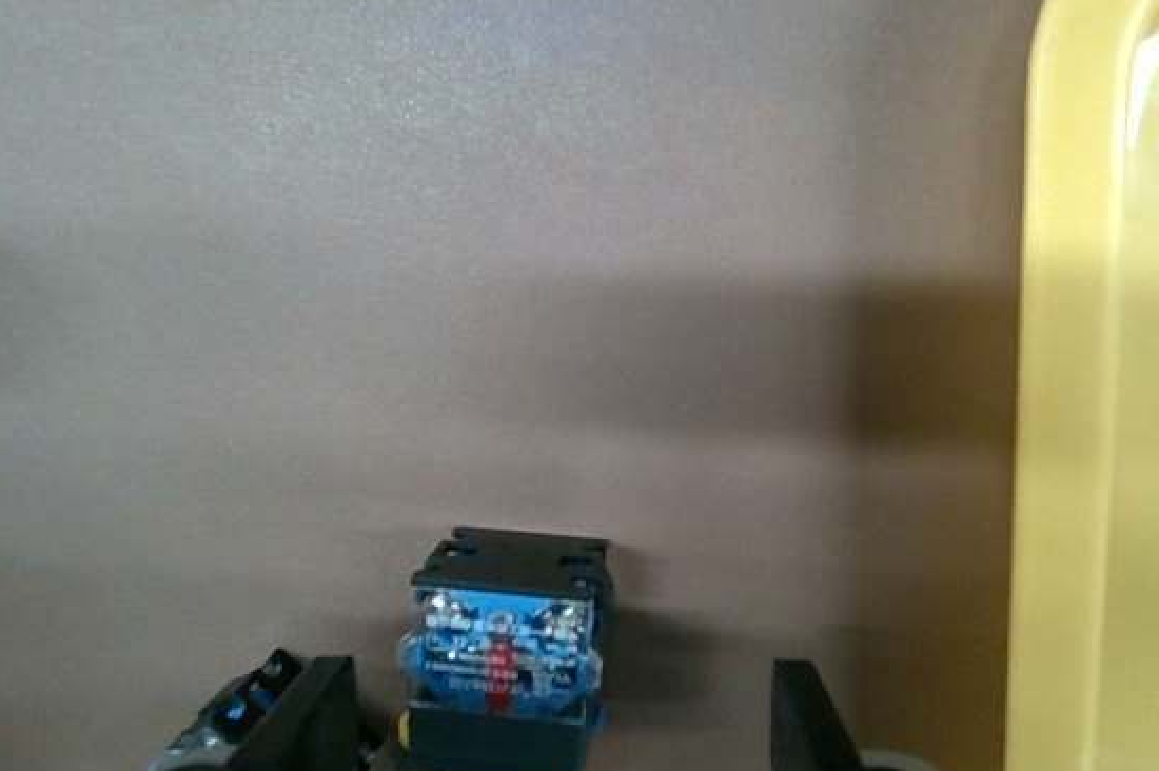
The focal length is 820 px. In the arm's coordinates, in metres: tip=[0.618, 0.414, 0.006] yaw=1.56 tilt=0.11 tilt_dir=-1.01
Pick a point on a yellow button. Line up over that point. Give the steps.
Yellow button: at (405, 729)
Spot straight below the gripper: (571, 687)
Gap right in the picture ~ -0.028 m
Gap up in the picture ~ 0.002 m
Picture right, in the arm's axes = (cos(yaw), sin(yaw)) = (cos(1.56), sin(1.56)) = (0.011, 1.000)
Picture up, in the arm's axes = (-sin(yaw), cos(yaw)) = (-1.000, 0.011)
Move = gap right * picture right + gap up * picture up = -0.028 * (0.011, 1.000) + 0.002 * (-1.000, 0.011) = (-0.002, -0.028) m
Target = tip + move = (0.618, 0.414) + (-0.002, -0.028) = (0.616, 0.386) m
Length of the move = sqrt((-0.002)**2 + (-0.028)**2) = 0.028 m
Lined up already (within 0.02 m)? 0.028 >= 0.02, so no
